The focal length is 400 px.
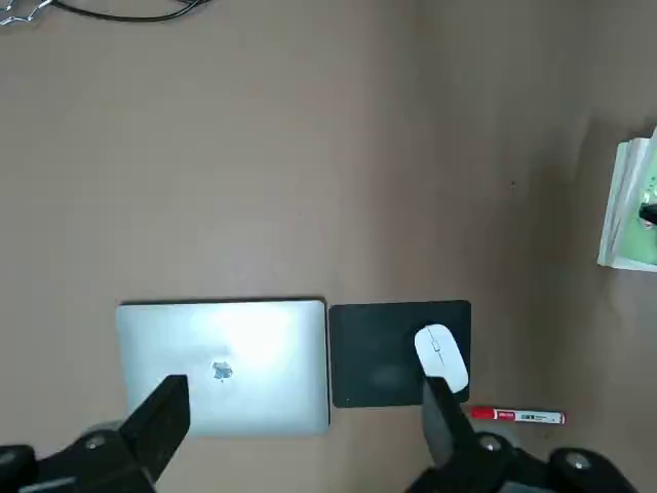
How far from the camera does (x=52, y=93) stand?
0.54 metres

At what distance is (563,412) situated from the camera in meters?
0.61

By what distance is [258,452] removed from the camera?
0.62 metres

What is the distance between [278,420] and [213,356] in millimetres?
140

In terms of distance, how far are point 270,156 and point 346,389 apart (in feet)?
1.18

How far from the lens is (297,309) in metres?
0.58

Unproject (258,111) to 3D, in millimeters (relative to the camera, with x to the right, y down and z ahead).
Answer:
(-98, -192, 542)

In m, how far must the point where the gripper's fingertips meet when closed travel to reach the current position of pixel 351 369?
0.46

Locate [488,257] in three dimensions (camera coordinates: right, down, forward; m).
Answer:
(0.228, 0.007, 0.574)

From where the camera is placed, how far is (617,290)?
0.58 meters

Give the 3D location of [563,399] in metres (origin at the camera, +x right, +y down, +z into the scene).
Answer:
(0.358, 0.226, 0.608)

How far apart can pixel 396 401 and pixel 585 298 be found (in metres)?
0.32

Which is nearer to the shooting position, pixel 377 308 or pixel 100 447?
pixel 100 447

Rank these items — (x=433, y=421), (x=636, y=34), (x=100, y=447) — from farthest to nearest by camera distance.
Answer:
1. (x=636, y=34)
2. (x=433, y=421)
3. (x=100, y=447)

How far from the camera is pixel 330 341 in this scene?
0.59m

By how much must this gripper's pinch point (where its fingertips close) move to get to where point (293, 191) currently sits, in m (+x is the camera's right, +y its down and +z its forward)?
(-0.044, -0.136, 0.403)

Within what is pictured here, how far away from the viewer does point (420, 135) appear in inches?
21.53

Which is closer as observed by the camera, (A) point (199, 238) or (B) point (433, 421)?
(B) point (433, 421)

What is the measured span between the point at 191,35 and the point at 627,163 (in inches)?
23.96

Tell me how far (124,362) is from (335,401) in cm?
32.1

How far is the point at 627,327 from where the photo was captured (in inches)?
23.22

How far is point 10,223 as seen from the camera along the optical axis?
1.853 ft

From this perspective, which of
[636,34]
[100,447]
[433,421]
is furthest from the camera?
[636,34]

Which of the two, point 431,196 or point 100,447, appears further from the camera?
point 431,196

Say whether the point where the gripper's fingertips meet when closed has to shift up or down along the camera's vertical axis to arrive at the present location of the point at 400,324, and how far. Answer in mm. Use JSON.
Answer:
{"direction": "down", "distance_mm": 55}

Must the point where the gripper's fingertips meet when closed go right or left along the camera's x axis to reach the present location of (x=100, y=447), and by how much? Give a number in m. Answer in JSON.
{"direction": "left", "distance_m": 0.047}

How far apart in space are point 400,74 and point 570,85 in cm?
23.1
